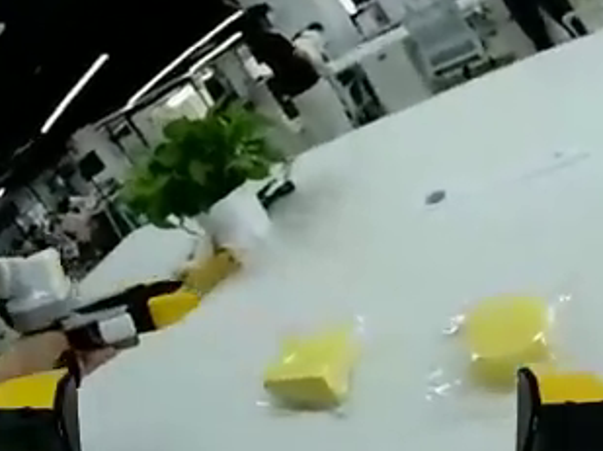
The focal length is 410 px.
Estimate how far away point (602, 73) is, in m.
0.64
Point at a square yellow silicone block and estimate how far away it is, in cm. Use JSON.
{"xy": [309, 377], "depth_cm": 38.7}
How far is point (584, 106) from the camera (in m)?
0.58
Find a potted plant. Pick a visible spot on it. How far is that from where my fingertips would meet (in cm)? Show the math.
Where the fingertips would meet: pixel (332, 364), depth ~ 12.8 cm
Potted plant: pixel (192, 178), depth ~ 75.9 cm
Ahead = object depth - fingertip depth = 75.9 - 12.8 = 63.1 cm
Right of the fingertips ~ -21.1 cm
Down from the fingertips ~ -8.9 cm
Straight-line distance = sqrt(ahead**2 + right**2 + down**2) = sqrt(63.1**2 + (-21.1)**2 + (-8.9)**2) = 67.1 cm
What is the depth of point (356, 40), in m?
5.40
